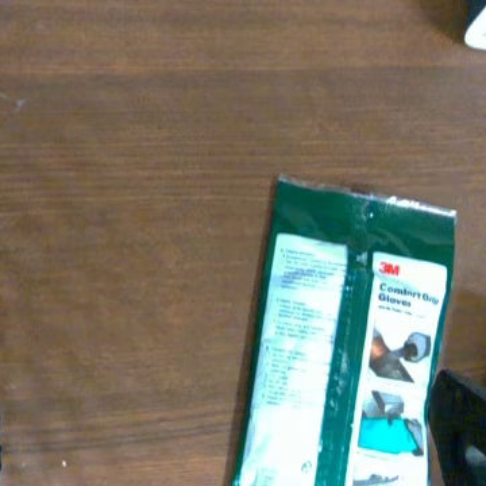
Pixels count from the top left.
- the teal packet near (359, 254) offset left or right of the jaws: Right by 10 cm.
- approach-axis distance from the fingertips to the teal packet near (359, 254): 21 cm.
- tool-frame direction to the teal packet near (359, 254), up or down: Down.
